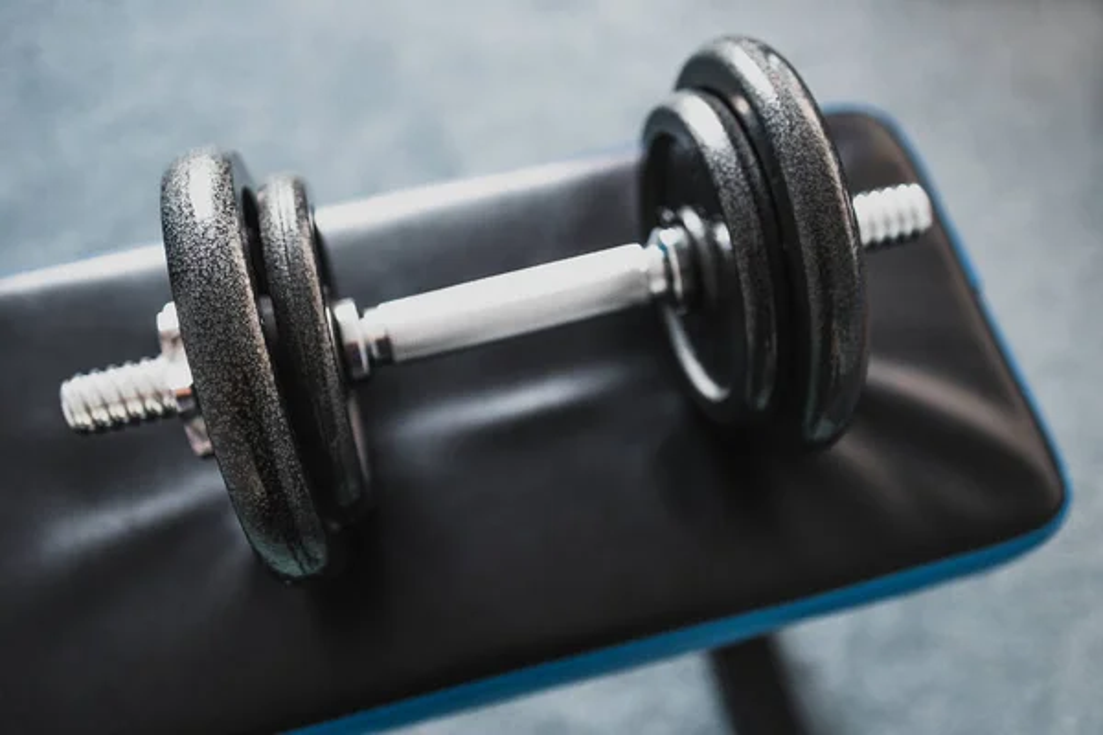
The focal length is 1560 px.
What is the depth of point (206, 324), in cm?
55.9
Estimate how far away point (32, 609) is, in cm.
68.1
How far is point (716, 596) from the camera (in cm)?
67.6
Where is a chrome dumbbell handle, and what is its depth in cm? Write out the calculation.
Pixel: (458, 316)
Endpoints: (61, 405), (929, 206)
Apparent size = sqrt((929 - 61)^2 + (405 - 206)^2) = 891 px
Real size: about 37.9 cm
Distance = focal length * real size / apparent size = 1560 * 37.9 / 891 = 66.4 cm
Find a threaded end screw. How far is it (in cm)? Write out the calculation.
Pixel: (118, 395)
Endpoints: (61, 408), (170, 386)
Apparent size = sqrt((170 - 61)^2 + (408 - 386)^2) = 111 px
Real size: about 4.5 cm
Distance = focal length * real size / apparent size = 1560 * 4.5 / 111 = 63.2 cm
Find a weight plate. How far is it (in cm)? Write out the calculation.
Pixel: (236, 361)
Endpoints: (188, 155), (291, 577)
Apparent size = sqrt((291 - 188)^2 + (577 - 155)^2) = 434 px
Real size: about 15.8 cm
Distance = focal length * real size / apparent size = 1560 * 15.8 / 434 = 56.8 cm
